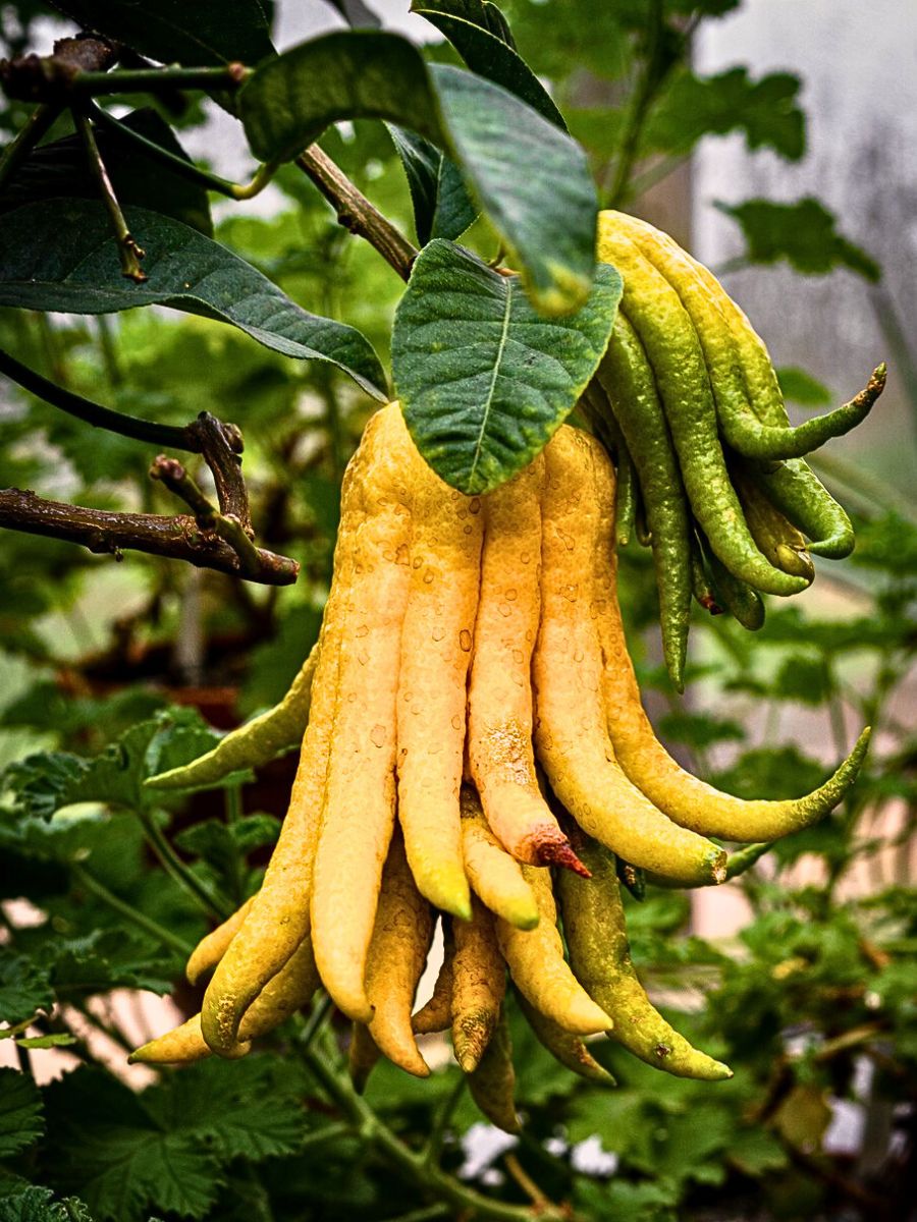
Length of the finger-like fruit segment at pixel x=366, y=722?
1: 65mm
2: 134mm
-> 2
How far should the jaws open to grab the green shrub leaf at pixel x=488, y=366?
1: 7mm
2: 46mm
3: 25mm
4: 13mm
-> 2
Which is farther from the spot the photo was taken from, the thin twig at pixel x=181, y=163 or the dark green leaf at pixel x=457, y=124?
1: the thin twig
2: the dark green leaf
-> 1
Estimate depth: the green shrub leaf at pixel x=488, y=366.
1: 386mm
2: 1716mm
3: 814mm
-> 1
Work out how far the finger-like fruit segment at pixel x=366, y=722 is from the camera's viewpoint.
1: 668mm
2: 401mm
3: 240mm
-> 2
